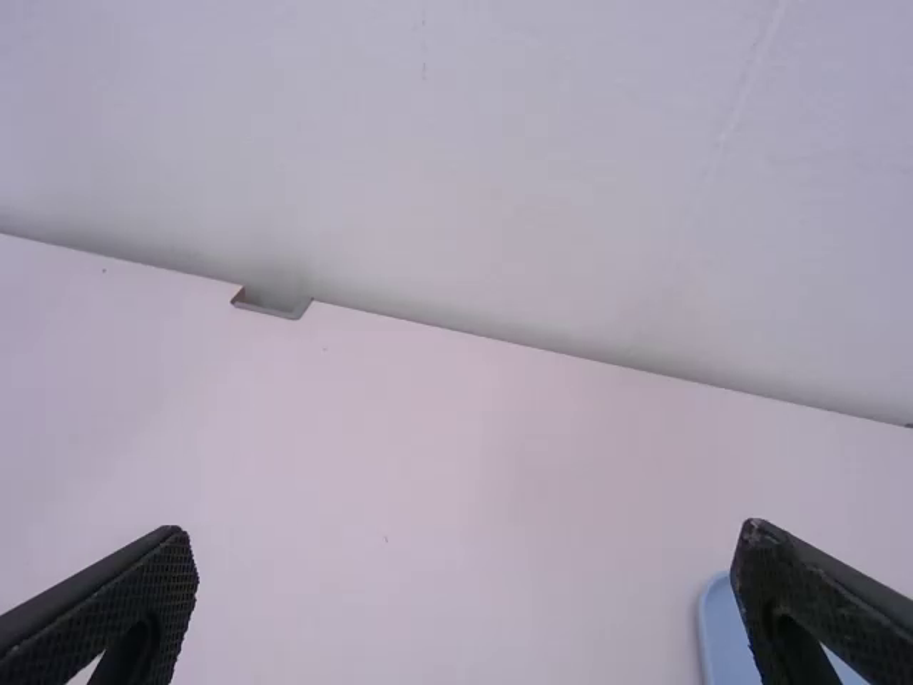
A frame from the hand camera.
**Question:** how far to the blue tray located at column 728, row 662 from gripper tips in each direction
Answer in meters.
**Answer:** right 0.145 m, down 0.211 m and forward 0.126 m

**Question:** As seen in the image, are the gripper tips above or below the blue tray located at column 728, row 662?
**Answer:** above

